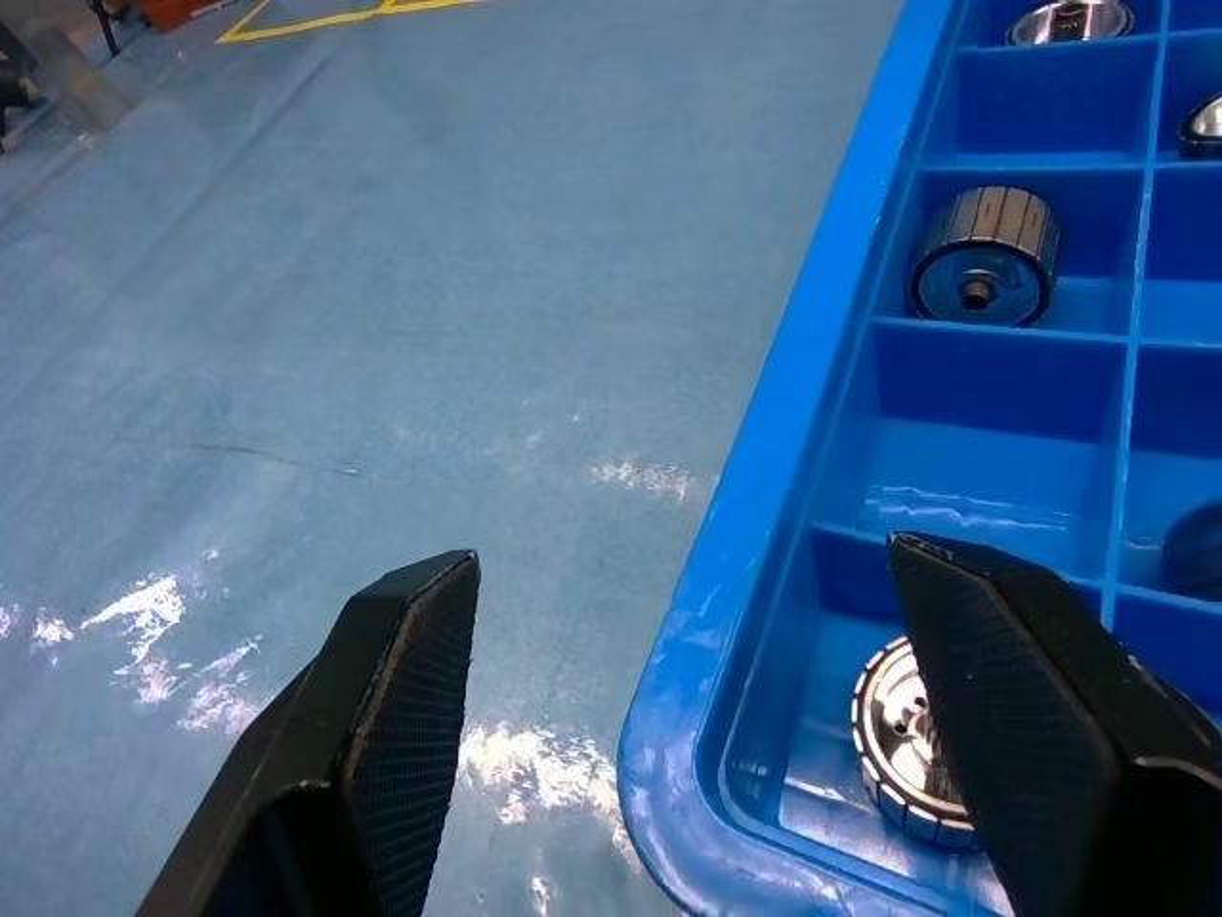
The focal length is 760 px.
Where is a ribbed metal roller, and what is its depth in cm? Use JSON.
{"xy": [986, 258], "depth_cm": 18.1}
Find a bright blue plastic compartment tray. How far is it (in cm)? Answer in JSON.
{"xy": [1058, 440], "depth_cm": 17.6}
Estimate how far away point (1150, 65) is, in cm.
20.5
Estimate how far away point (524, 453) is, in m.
0.233
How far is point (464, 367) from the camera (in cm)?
26.3
